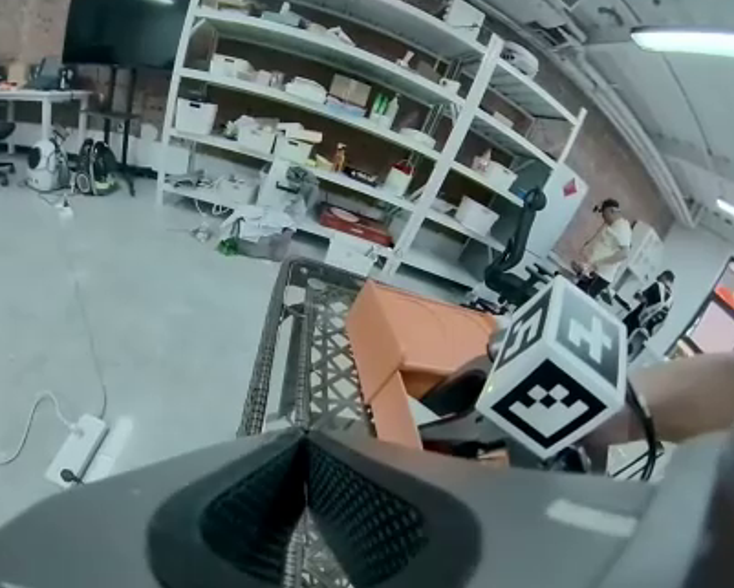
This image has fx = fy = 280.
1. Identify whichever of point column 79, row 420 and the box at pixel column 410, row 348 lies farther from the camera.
My answer is point column 79, row 420.
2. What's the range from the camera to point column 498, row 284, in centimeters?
It's 217.3 centimeters away.
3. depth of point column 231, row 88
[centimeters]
Its depth is about 182.7 centimeters.
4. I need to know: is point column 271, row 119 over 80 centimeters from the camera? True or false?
True.
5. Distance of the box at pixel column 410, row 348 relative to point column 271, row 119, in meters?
It's about 2.401 meters.
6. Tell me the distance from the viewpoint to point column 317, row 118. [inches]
Point column 317, row 118 sits about 84.3 inches away.
